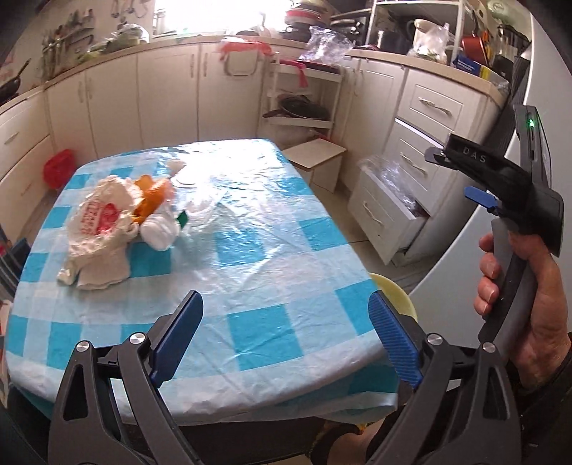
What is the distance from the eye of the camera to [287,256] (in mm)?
245

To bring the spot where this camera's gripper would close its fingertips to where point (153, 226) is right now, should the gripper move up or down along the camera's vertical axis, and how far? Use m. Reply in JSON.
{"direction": "up", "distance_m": 0.041}

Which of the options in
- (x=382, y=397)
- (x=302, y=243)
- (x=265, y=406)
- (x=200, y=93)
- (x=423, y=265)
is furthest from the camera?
(x=200, y=93)

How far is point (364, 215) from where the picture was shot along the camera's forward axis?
80.7 centimetres

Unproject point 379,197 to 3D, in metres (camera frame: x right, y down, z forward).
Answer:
(0.330, -0.122, 0.714)

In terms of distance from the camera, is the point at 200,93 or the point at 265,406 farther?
the point at 200,93

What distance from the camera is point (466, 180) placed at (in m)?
0.49

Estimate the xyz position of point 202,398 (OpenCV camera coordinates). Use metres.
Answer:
(-0.063, 0.126, 0.124)

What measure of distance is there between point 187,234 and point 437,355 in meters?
0.26

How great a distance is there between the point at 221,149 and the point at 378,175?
0.55 m

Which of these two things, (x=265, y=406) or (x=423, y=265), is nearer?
(x=265, y=406)

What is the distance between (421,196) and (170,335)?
758mm

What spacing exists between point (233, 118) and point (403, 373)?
132.8 cm

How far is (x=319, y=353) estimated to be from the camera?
165 mm

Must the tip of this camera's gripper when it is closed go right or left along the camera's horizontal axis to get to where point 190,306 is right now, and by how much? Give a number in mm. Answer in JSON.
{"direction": "left", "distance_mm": 45}

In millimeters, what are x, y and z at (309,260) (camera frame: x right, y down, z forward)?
(28, 31, 243)

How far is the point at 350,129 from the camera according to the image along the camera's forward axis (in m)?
0.95

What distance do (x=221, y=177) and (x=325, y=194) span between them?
84.1 centimetres

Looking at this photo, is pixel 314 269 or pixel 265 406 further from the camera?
pixel 314 269

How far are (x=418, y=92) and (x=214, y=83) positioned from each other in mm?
991

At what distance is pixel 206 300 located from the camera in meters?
0.19

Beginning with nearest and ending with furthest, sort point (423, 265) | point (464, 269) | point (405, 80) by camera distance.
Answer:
point (464, 269) → point (405, 80) → point (423, 265)

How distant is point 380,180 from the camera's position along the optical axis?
0.71 metres

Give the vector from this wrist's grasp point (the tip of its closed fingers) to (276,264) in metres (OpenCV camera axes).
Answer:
(-0.008, 0.000, 0.105)

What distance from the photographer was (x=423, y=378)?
0.05m

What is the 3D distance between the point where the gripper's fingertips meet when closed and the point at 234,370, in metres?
0.09

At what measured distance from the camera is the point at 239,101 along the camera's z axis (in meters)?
1.06
